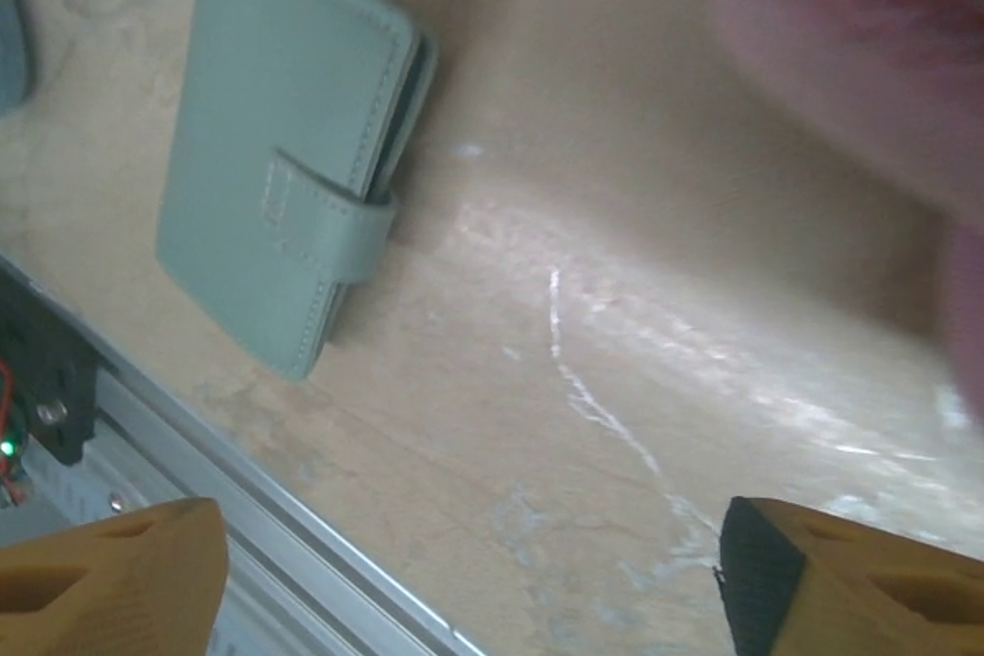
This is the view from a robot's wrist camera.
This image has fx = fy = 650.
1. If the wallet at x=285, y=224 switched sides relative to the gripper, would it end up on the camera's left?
No
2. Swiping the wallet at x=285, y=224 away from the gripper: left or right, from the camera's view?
Left
